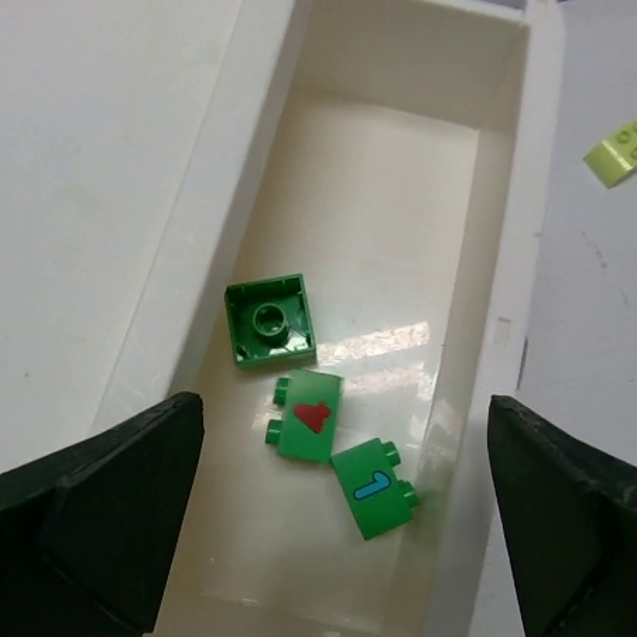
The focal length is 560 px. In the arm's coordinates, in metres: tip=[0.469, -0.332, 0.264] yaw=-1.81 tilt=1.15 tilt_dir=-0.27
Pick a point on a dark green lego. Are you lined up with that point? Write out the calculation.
Dark green lego: pixel (308, 396)
Going straight down, the gripper lands at: (338, 430)
Gap right in the picture ≈ -0.011 m
Gap up in the picture ≈ 0.013 m
Picture right, in the arm's axes = (cos(yaw), sin(yaw)) = (cos(-1.81), sin(-1.81)) = (-0.237, -0.972)
Picture up, in the arm's axes = (-sin(yaw), cos(yaw)) = (0.972, -0.237)
Move = gap right * picture right + gap up * picture up = -0.011 * (-0.237, -0.972) + 0.013 * (0.972, -0.237) = (0.015, 0.008) m
New position = tip + move = (0.469, -0.332) + (0.015, 0.008) = (0.484, -0.324) m
Length of the move = sqrt(0.015^2 + 0.008^2) = 0.017 m
Lined up (within 0.02 m)? 0.017 < 0.02, so yes
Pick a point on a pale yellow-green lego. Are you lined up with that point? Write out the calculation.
Pale yellow-green lego: pixel (634, 144)
Going straight down, the gripper lands at: (338, 430)
Gap right in the picture ≈ 0.228 m
Gap up in the picture ≈ 0.236 m
Picture right, in the arm's axes = (cos(yaw), sin(yaw)) = (cos(-1.81), sin(-1.81)) = (-0.237, -0.972)
Picture up, in the arm's axes = (-sin(yaw), cos(yaw)) = (0.972, -0.237)
Move = gap right * picture right + gap up * picture up = 0.228 * (-0.237, -0.972) + 0.236 * (0.972, -0.237) = (0.175, -0.278) m
New position = tip + move = (0.469, -0.332) + (0.175, -0.278) = (0.644, -0.610) m
Length of the move = sqrt(0.175^2 + (-0.278)^2) = 0.328 m
Lined up (within 0.02 m)? 0.328 >= 0.02, so no
